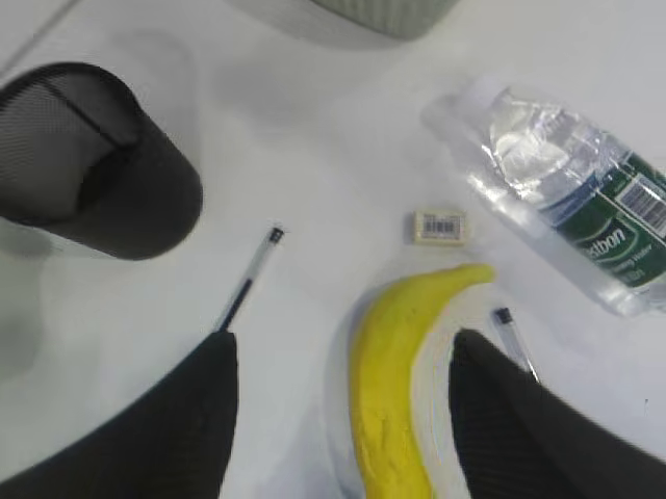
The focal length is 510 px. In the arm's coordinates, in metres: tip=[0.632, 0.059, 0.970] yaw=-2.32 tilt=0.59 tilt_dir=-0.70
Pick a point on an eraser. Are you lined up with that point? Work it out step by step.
Eraser: at (438, 225)
Going straight down, the gripper lands at: (349, 356)
Error right in the picture ≈ 0.055 m
Error up in the picture ≈ 0.079 m
Picture right, in the arm's axes = (cos(yaw), sin(yaw)) = (cos(-2.32), sin(-2.32)) = (-0.681, -0.732)
Picture up, in the arm's axes = (-sin(yaw), cos(yaw)) = (0.732, -0.681)
Move = error right * picture right + error up * picture up = 0.055 * (-0.681, -0.732) + 0.079 * (0.732, -0.681) = (0.020, -0.094) m
New position = tip + move = (0.632, 0.059) + (0.020, -0.094) = (0.652, -0.035) m
Length of the move = sqrt(0.020^2 + (-0.094)^2) = 0.096 m
Lined up (within 0.02 m)? 0.096 >= 0.02, so no
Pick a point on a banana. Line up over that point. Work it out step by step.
Banana: at (401, 374)
Going straight down, the gripper lands at: (349, 356)
Error right in the picture ≈ 0.028 m
Error up in the picture ≈ -0.010 m
Picture right, in the arm's axes = (cos(yaw), sin(yaw)) = (cos(-2.32), sin(-2.32)) = (-0.681, -0.732)
Picture up, in the arm's axes = (-sin(yaw), cos(yaw)) = (0.732, -0.681)
Move = error right * picture right + error up * picture up = 0.028 * (-0.681, -0.732) + (-0.010) * (0.732, -0.681) = (-0.026, -0.014) m
New position = tip + move = (0.632, 0.059) + (-0.026, -0.014) = (0.606, 0.045) m
Length of the move = sqrt((-0.026)^2 + (-0.014)^2) = 0.030 m
Lined up before moving (within 0.02 m)? 0.030 >= 0.02, so no
